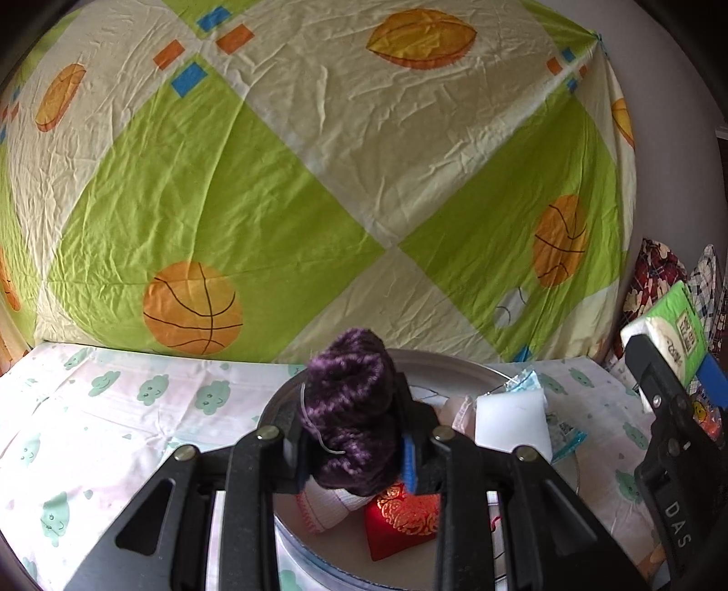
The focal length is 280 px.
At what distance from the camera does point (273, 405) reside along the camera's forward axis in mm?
216

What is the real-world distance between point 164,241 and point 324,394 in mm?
302

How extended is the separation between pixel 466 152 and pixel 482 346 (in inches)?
11.49

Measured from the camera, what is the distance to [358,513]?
6.37 inches

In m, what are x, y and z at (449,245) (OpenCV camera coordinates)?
(0.124, -0.086, 0.345)

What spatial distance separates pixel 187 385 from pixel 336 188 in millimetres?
307

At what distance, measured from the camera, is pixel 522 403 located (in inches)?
6.73

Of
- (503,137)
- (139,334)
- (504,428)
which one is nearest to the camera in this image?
(504,428)

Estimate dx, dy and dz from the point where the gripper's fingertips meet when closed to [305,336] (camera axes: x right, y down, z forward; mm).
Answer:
(-69, 0, 243)

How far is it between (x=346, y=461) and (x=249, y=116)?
1.033ft

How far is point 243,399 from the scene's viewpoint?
30.6 cm

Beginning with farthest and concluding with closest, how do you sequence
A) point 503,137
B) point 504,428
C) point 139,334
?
point 139,334, point 503,137, point 504,428

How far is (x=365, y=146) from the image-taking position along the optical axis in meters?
0.26

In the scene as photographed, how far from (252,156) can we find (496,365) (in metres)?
0.46

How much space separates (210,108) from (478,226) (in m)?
0.37

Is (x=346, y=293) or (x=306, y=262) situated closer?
(x=306, y=262)

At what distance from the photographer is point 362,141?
258 mm

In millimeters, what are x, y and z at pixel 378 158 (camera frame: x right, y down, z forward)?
(24, -166, 271)

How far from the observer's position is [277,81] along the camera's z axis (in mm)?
215

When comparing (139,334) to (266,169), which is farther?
(139,334)

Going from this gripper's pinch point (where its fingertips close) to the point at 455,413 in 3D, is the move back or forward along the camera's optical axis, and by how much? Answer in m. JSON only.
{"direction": "forward", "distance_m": 0.091}

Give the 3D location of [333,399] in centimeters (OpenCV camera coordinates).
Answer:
(-0.6, 2.4, 7.3)

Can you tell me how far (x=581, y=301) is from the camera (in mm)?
400

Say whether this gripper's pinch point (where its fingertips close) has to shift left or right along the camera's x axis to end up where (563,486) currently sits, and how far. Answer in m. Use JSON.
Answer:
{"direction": "right", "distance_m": 0.056}

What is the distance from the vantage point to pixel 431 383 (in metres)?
0.33

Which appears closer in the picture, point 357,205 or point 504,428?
point 504,428

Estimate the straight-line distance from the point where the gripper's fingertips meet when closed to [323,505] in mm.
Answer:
105
